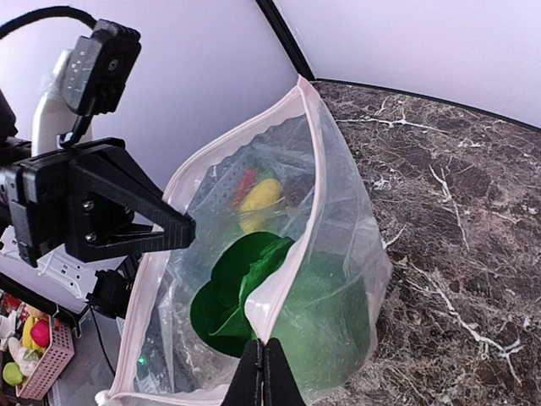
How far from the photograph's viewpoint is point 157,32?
56.2cm

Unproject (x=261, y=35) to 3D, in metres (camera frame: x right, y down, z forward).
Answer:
(-0.003, -0.467, 0.712)

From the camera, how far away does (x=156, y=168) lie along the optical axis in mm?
688

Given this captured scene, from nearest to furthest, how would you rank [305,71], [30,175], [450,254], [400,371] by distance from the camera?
[30,175], [400,371], [450,254], [305,71]

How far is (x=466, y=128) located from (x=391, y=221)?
240 millimetres

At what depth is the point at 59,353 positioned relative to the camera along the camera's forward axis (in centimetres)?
56.7

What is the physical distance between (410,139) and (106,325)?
80.2 cm

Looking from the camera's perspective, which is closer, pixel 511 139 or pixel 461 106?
pixel 511 139

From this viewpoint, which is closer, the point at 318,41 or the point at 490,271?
the point at 490,271

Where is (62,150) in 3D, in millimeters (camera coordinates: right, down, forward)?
(-122, -32, 145)

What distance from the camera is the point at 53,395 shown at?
550 mm

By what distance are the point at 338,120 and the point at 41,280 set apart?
854 millimetres

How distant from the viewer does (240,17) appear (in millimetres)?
658

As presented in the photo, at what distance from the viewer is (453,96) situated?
19.22 inches

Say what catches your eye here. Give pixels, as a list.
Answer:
- strip (292, 271)

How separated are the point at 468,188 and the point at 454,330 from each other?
0.22 meters

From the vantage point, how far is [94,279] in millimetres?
460

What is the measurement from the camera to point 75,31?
1.489 feet
